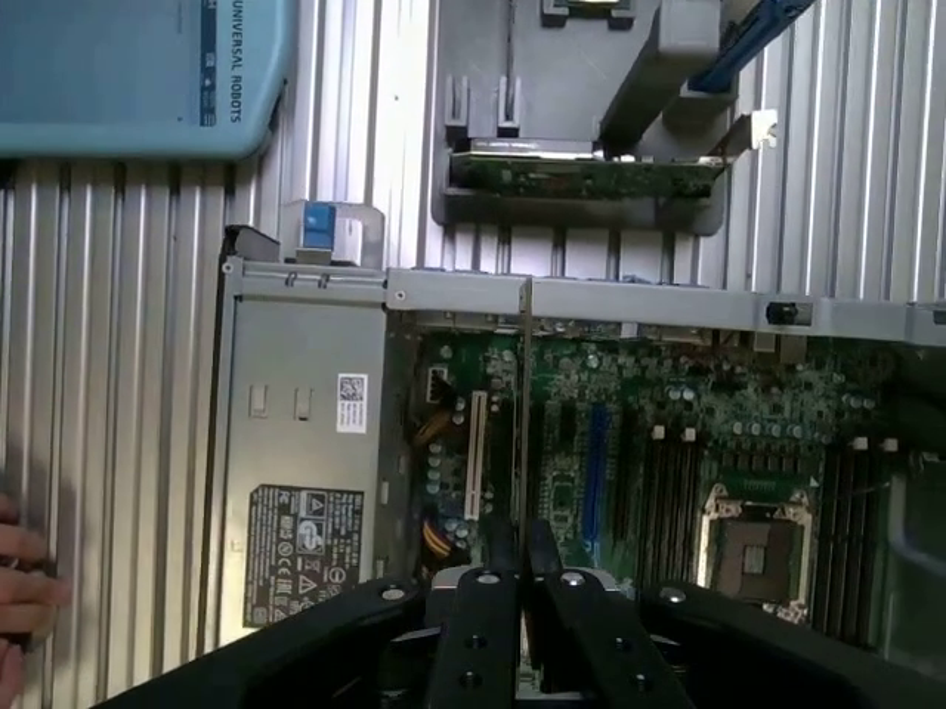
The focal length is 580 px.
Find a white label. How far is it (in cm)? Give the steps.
Location: (352, 384)
Edge pixels: (352, 374), (352, 432)
Span in the image = 432 − 374 = 58 px
Real span ≈ 2.5 cm
Depth = focal length × real span / span in the image = 580 × 2.5 / 58 = 25.0 cm
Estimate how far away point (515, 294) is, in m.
0.247
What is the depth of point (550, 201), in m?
0.406
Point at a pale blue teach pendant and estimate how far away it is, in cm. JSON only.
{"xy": [104, 77], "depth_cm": 38.4}
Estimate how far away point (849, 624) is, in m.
0.397
